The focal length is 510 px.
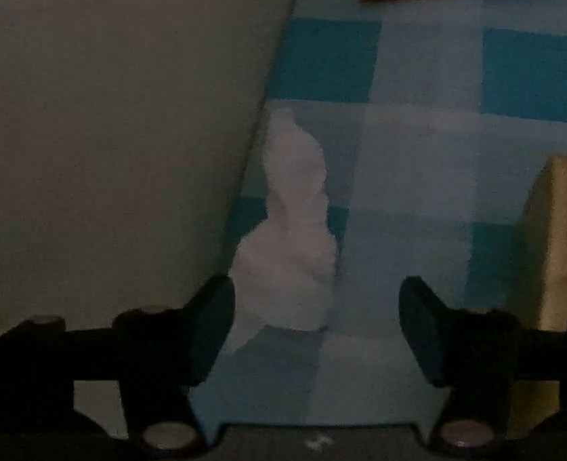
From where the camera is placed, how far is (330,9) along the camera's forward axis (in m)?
0.268

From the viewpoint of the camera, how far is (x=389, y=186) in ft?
0.733

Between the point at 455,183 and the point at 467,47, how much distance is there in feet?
0.261

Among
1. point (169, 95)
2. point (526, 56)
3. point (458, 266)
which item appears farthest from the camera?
point (526, 56)

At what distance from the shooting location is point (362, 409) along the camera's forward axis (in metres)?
0.194

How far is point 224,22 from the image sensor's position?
0.672 ft

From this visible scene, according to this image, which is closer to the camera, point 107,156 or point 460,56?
point 107,156

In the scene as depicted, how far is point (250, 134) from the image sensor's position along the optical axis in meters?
0.249

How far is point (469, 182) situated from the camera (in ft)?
0.703

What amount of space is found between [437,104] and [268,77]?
0.090m

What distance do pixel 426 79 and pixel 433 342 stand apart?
17.1cm

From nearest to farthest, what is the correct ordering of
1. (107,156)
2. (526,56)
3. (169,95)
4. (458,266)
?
(107,156) < (169,95) < (458,266) < (526,56)

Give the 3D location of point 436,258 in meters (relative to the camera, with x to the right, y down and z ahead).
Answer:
(0.064, 0.013, 0.207)

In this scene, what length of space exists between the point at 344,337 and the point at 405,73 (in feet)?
0.438

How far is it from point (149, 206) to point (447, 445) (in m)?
0.138

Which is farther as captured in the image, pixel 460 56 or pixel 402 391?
pixel 460 56

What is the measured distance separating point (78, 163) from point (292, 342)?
117 millimetres

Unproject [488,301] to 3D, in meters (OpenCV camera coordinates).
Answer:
(0.083, 0.031, 0.195)

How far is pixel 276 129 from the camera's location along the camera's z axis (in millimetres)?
200

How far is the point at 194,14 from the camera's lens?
0.593 ft

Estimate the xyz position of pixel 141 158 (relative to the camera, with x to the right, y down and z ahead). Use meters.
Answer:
(-0.048, -0.023, 0.166)

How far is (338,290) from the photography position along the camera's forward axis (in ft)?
0.699

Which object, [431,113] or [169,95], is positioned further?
[431,113]
